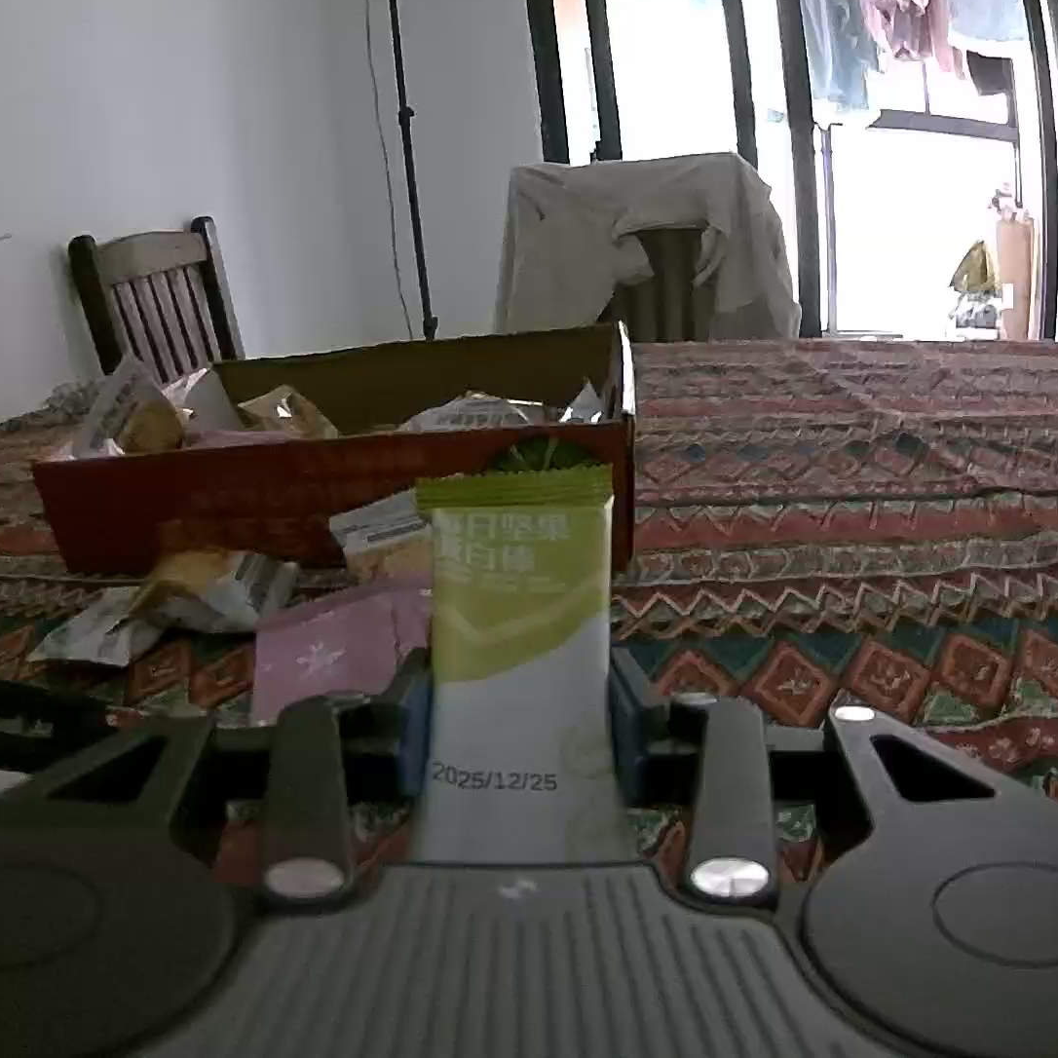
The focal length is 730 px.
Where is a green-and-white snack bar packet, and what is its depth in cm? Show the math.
Pixel: (519, 621)
Edges: (432, 672), (609, 662)
Size in pixels = sqrt((609 - 432)^2 + (672 - 662)^2) = 177 px
True size ≈ 3.1 cm
Distance = focal length * true size / size in pixels = 730 * 3.1 / 177 = 12.8 cm
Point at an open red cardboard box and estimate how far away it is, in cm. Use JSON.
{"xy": [324, 489], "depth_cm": 32.3}
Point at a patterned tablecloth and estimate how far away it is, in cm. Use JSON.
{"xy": [958, 572], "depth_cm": 28.4}
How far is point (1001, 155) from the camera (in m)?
3.016
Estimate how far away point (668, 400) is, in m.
0.559
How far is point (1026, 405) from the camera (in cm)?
48.6
